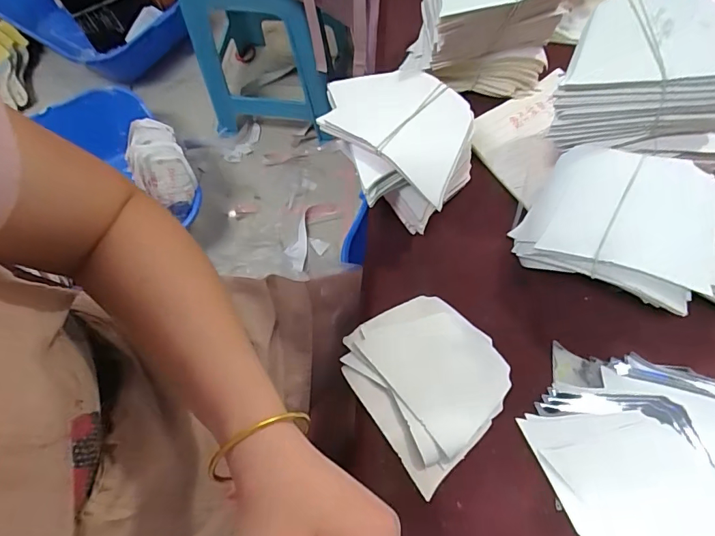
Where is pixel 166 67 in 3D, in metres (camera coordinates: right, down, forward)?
(-0.534, -0.567, 1.311)

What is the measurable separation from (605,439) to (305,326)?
30.4 centimetres

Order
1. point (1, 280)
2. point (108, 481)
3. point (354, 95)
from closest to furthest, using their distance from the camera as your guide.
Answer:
point (1, 280) → point (108, 481) → point (354, 95)

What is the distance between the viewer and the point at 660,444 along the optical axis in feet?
1.01

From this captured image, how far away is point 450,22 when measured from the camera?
0.37 meters

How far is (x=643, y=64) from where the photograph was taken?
327 millimetres

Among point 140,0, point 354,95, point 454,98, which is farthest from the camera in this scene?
point 140,0

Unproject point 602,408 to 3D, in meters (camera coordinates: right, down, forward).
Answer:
(0.193, 0.111, 0.334)

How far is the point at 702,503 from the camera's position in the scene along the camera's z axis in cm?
29.1

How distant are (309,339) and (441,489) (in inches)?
8.34

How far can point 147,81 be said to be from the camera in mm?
1377

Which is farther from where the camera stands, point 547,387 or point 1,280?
point 547,387

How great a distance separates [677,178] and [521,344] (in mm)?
180

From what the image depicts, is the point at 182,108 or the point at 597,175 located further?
the point at 182,108

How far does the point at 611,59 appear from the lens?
0.34 meters

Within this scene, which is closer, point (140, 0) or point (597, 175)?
point (597, 175)

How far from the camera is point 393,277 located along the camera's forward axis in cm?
41.0

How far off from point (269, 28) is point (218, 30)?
14.5cm

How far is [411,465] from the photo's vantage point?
0.34 metres

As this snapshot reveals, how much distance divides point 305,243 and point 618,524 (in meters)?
0.98

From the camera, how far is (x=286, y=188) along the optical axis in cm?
122.8

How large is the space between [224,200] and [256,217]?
0.383 ft

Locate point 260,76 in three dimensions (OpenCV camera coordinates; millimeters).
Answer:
(-281, -571, 1352)
